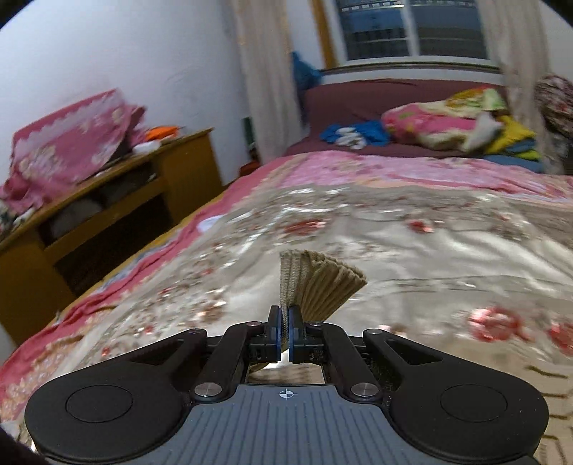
Operator: Which is farther away in this picture, the maroon sofa near (358, 100) or the pink floral quilt near (394, 168)?
Robot: maroon sofa
Operator: Which is farther away in this picture, the ribbed cuff near (318, 282) or point (407, 287)?
Robot: point (407, 287)
Operator: Which is farther away in this picture, point (274, 141) or point (504, 292)?
Robot: point (274, 141)
Operator: Which is farther away in this picture, point (295, 169) or point (299, 334)?
Robot: point (295, 169)
